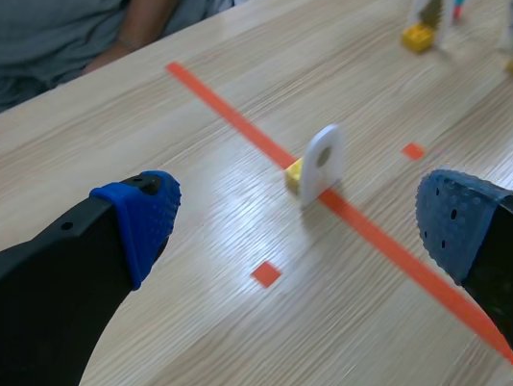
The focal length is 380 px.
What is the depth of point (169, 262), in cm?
34.7
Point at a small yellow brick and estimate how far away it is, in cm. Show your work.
Position in the image: (417, 38)
Edge pixels: (403, 38), (433, 38)
Apparent span = 433 - 403 = 30 px
Actual span ≈ 4.3 cm
Depth = focal length * actual span / apparent span = 380 * 4.3 / 30 = 54.5 cm
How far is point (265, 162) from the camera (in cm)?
41.9
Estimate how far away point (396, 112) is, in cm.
46.4
